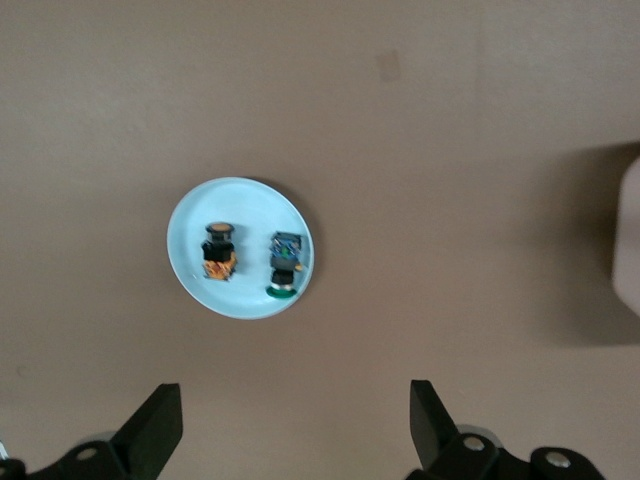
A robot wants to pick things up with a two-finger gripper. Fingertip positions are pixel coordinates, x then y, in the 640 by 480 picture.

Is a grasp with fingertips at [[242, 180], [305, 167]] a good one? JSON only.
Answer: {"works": false, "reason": "finger_hits_object"}

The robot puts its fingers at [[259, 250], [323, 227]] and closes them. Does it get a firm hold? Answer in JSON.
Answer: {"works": true}

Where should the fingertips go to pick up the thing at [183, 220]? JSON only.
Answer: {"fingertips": [[264, 267], [303, 300]]}

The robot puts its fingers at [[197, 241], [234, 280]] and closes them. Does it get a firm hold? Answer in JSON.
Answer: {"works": true}

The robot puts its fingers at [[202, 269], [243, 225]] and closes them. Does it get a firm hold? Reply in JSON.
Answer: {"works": true}

